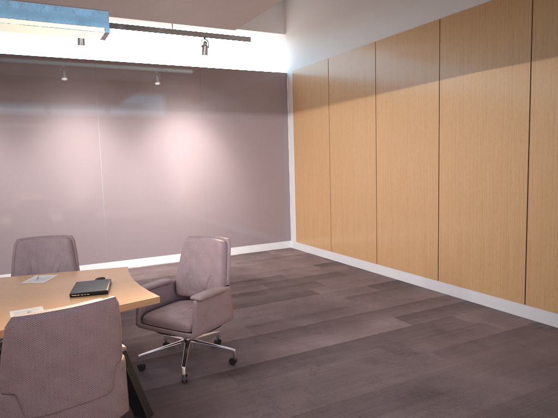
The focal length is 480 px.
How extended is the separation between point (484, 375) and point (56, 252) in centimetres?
357

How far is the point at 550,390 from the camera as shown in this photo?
3.19 metres

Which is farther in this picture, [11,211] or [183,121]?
[183,121]

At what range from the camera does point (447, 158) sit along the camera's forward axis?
5289mm

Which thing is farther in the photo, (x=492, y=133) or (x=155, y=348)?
(x=492, y=133)

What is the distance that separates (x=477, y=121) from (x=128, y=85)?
4840 mm

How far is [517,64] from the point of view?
14.7 feet

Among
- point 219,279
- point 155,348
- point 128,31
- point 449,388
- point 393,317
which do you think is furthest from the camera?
point 128,31

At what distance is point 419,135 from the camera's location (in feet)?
18.5

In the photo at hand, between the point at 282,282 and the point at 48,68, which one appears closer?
the point at 282,282

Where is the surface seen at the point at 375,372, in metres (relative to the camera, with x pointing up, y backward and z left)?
(-1.19, -3.53, -0.71)

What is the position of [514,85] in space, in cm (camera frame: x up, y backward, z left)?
(116, -452, -220)

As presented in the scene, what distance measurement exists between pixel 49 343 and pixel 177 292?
1912mm

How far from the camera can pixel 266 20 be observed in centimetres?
804

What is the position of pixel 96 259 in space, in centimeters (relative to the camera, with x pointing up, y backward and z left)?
(-74, -706, 267)

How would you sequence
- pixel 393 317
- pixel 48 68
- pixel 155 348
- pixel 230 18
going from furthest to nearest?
pixel 48 68
pixel 230 18
pixel 393 317
pixel 155 348

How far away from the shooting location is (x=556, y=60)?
13.6ft

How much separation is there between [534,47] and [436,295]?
2707mm

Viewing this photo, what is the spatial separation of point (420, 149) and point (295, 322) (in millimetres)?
2526

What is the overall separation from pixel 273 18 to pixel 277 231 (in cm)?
360

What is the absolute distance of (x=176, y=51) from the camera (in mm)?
7697

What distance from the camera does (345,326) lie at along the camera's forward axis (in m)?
4.51

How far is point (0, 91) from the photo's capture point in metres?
6.33
